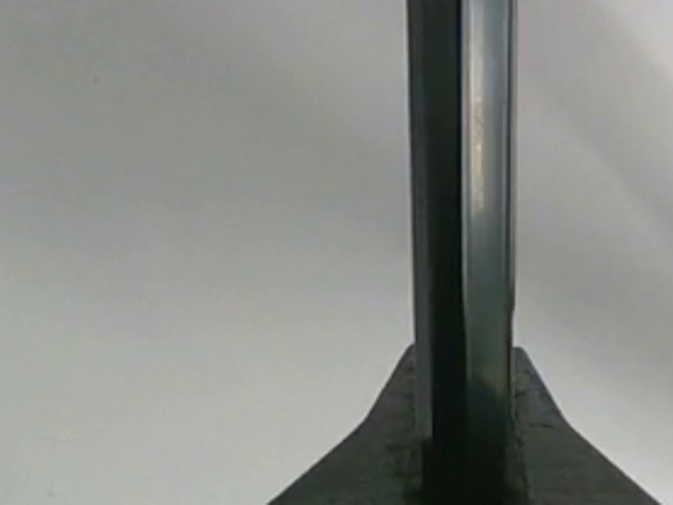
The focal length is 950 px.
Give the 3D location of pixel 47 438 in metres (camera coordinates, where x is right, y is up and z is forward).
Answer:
(-0.111, -0.072, 0.389)

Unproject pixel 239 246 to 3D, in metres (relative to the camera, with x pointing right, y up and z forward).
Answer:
(-0.042, 0.003, 0.431)

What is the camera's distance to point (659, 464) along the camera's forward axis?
42.4 cm

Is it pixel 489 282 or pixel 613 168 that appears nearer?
pixel 489 282

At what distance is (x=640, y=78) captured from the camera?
0.503m

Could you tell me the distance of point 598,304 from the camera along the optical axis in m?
0.449

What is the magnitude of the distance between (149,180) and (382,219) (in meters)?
0.105

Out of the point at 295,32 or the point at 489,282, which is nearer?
the point at 489,282

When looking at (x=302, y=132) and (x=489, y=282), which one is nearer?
(x=489, y=282)

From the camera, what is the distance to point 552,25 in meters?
0.506

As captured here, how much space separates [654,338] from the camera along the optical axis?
1.466ft

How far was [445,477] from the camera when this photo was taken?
0.093m

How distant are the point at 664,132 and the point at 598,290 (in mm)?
105

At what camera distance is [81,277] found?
414 millimetres

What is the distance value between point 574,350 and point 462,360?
0.365m

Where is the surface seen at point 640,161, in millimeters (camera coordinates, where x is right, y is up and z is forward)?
(159, 48, 483)

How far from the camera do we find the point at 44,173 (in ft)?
1.409

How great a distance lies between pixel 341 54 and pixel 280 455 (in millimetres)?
199

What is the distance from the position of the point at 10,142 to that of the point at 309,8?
0.155 metres

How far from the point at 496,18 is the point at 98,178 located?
0.373m

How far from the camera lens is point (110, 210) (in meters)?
0.428
